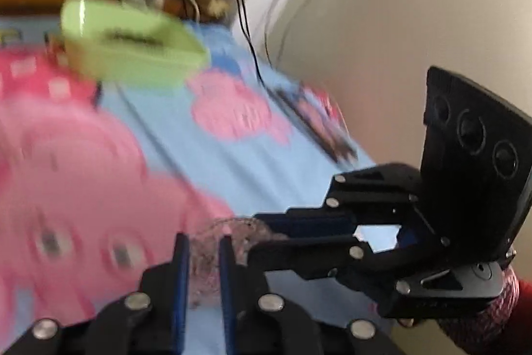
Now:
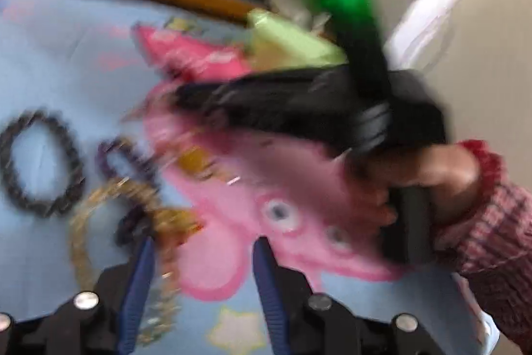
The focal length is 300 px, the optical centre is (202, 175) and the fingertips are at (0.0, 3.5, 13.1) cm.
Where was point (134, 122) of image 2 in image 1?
out of view
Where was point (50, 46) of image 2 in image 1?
out of view
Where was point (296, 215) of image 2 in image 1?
[69, 239]
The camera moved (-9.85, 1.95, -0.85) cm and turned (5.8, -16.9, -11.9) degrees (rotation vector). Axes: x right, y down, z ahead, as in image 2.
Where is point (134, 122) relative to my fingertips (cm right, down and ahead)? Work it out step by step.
In image 1: out of view, so can't triangulate
Estimated depth ≈ 19.3 cm
Right of the camera ≈ -4.5 cm
Down from the camera ≈ -3.5 cm
Offset = (right, down, depth) - fingertips = (-4.5, -3.5, 19.3) - (0.0, 3.5, 13.1) = (-4.5, -7.0, 6.2) cm
Would closing now pinch that exact spot? no
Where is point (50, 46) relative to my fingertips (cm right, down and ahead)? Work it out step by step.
In image 1: out of view, so can't triangulate
Estimated depth ≈ 22.2 cm
Right of the camera ≈ -13.4 cm
Down from the camera ≈ -11.3 cm
Offset = (right, down, depth) - fingertips = (-13.4, -11.3, 22.2) - (0.0, 3.5, 13.1) = (-13.4, -14.8, 9.1) cm
Would closing now pinch that exact spot? no
